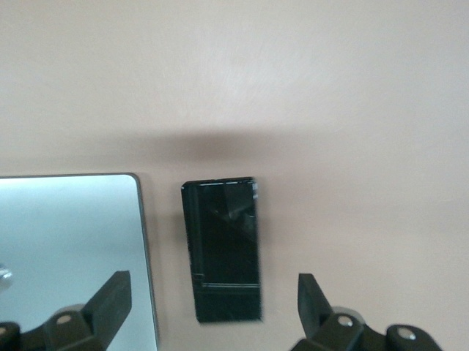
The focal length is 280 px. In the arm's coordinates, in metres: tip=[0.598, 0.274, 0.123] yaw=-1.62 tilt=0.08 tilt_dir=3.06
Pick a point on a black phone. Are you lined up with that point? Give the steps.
Black phone: pixel (220, 216)
Where the gripper would land: (224, 214)
Offset right in the picture ≈ -0.004 m
Offset up in the picture ≈ -0.002 m
Picture right, in the arm's axes = (cos(yaw), sin(yaw)) = (cos(-1.62), sin(-1.62)) = (-0.049, -0.999)
Picture up, in the arm's axes = (-sin(yaw), cos(yaw)) = (0.999, -0.049)
Move = offset right · picture right + offset up · picture up = -0.004 · (-0.049, -0.999) + (-0.002) · (0.999, -0.049) = (-0.002, 0.004) m
Goal = tip + move = (0.598, 0.274) + (-0.002, 0.004) = (0.596, 0.278) m
Distance to move = √((-0.002)² + 0.004²) = 0.004 m
Lined up (within 0.02 m)? 0.004 < 0.02, so yes
